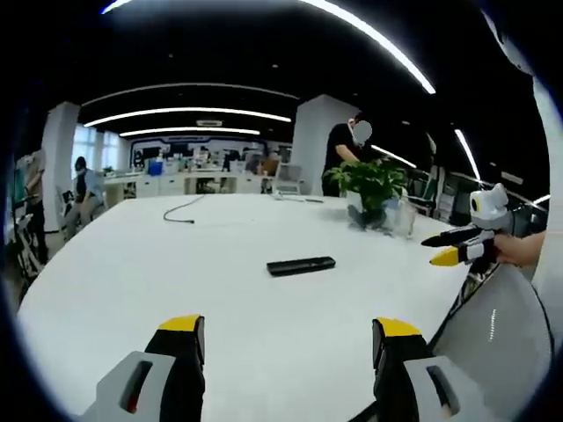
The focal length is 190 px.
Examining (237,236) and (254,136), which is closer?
(237,236)

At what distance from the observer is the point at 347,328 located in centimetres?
23.4

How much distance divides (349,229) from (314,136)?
9.387ft

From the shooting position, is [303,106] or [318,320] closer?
[318,320]

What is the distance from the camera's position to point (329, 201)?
1234 mm

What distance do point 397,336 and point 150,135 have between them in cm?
590.5

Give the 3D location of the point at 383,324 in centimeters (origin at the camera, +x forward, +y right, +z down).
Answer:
(8.8, 5.3, 5.6)

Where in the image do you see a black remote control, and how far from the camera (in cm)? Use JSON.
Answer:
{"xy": [302, 265], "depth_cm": 37.8}

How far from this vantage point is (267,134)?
4.898 metres

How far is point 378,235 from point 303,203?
0.498 m

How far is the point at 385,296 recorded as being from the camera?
0.310 metres

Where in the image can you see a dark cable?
(168, 219)

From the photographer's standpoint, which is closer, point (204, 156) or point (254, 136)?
point (204, 156)

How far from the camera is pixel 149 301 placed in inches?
8.34

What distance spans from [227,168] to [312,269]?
11.624 ft

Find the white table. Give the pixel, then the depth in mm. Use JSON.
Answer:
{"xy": [220, 300], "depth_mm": 261}

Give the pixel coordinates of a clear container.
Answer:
(402, 214)

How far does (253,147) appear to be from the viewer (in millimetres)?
4826

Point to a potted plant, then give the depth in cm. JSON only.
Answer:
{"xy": [373, 185], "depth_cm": 71.7}

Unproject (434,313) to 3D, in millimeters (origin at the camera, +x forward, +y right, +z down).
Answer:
(251, 273, 164)

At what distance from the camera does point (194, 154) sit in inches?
161.65

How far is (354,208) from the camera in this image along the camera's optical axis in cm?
70.8
